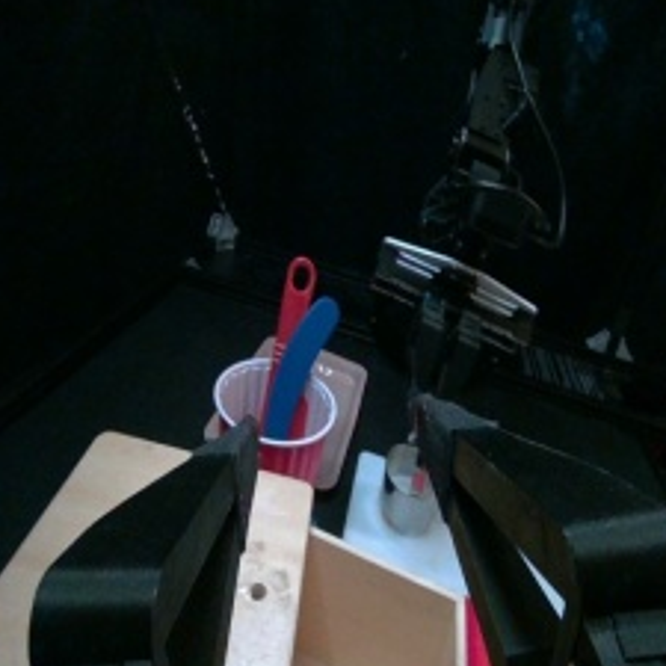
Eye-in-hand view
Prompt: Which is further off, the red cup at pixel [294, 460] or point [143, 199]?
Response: point [143, 199]

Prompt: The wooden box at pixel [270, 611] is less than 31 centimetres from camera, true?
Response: Yes

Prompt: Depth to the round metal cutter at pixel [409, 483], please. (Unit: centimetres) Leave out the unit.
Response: 41.8

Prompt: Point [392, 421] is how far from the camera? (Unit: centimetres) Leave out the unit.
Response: 56.7

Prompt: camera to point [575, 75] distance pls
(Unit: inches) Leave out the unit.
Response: 31.2

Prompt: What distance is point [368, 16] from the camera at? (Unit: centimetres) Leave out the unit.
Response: 76.6

